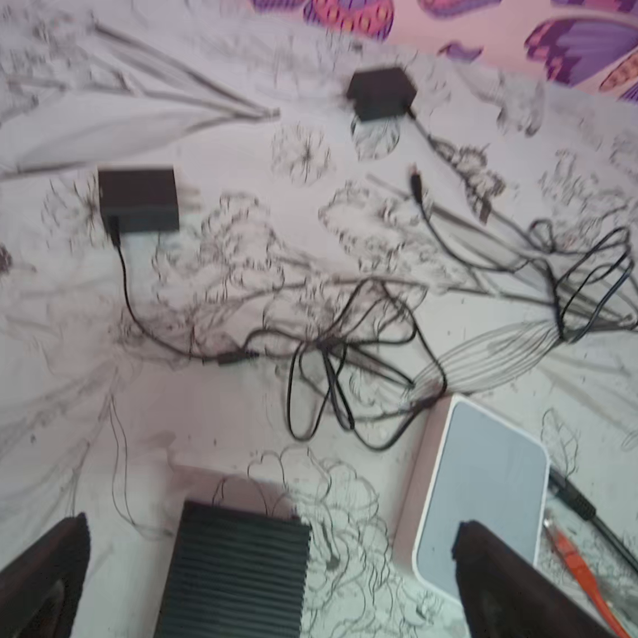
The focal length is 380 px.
[request] How far are the fingers' ends from the black ribbed box at (229, 622)?
Options: 11 cm | 6 cm
[reply] 11 cm
